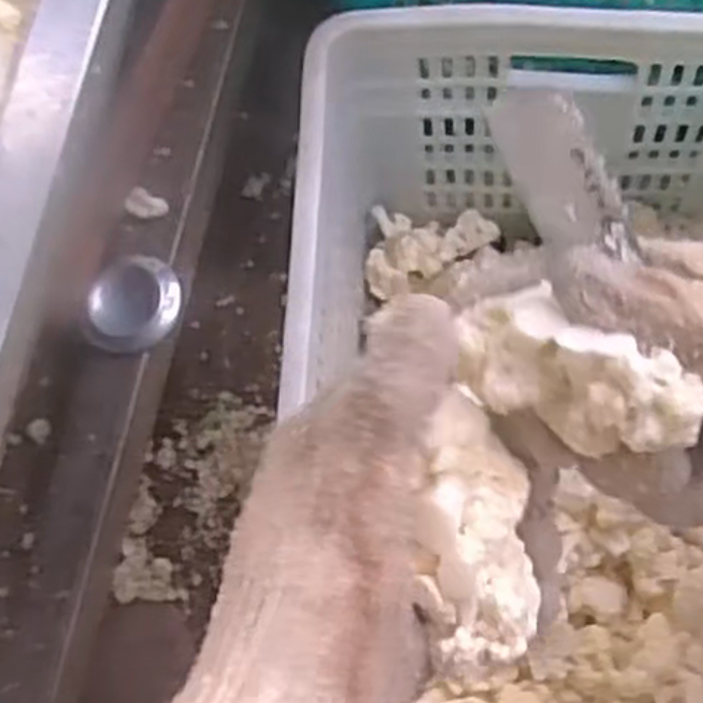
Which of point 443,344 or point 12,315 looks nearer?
point 443,344

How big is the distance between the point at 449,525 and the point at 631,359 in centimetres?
7.4

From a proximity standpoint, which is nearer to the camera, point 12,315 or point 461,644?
point 461,644

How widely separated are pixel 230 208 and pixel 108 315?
11.76 inches

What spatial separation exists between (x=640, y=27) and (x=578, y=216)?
1.313ft

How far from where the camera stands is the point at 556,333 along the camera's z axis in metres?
0.299

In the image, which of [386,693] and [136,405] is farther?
[136,405]

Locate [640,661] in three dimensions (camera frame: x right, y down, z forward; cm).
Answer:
(20.5, 22.0, 71.4)

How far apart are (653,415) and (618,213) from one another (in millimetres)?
66

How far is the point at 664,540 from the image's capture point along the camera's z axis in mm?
730

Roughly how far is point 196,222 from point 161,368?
10.3cm

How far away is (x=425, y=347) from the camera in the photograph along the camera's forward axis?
0.972 ft

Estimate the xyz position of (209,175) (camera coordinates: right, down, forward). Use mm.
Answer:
(-94, -118, 727)

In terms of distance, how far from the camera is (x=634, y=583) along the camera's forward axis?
0.737 metres

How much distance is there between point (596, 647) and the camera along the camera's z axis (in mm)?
718

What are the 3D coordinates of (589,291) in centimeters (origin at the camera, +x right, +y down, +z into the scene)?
(6.8, -1.7, 29.4)

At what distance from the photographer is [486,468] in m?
0.331

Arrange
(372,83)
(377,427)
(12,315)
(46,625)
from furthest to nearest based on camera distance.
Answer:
(372,83) → (46,625) → (12,315) → (377,427)

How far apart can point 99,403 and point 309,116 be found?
0.717ft

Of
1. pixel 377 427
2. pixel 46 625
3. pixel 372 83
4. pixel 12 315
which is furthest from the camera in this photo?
pixel 372 83

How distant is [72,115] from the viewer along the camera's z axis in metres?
0.478

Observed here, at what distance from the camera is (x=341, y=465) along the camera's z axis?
295 mm

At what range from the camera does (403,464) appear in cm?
29.7
